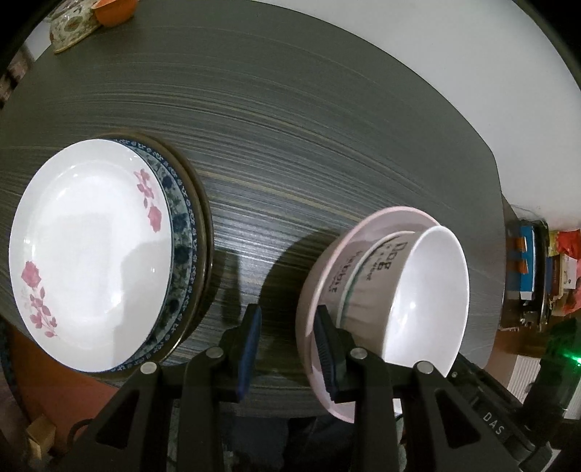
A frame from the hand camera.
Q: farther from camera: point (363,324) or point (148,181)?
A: point (148,181)
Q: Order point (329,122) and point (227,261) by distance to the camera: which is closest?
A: point (227,261)
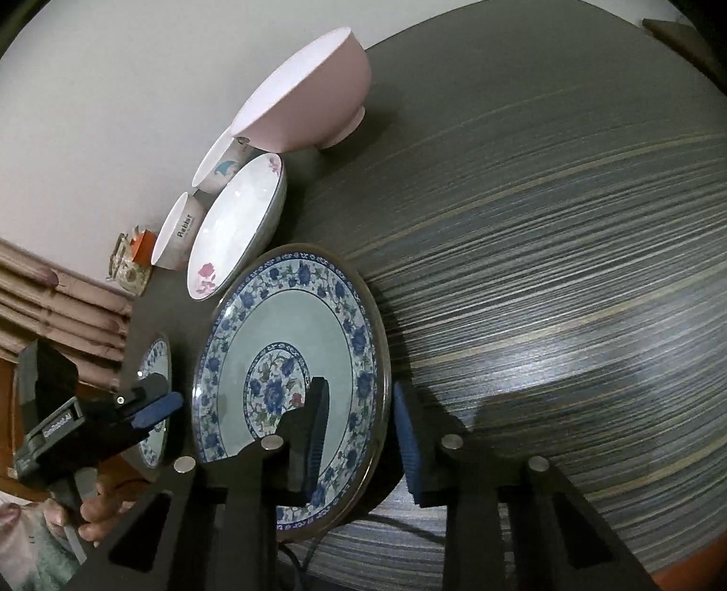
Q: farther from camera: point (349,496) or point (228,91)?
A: point (228,91)
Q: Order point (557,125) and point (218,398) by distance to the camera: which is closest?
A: point (557,125)
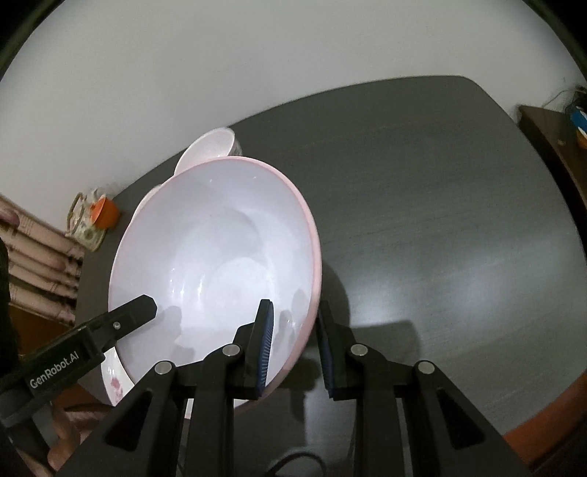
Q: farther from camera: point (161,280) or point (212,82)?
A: point (212,82)
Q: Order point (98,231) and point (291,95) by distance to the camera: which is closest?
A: point (291,95)
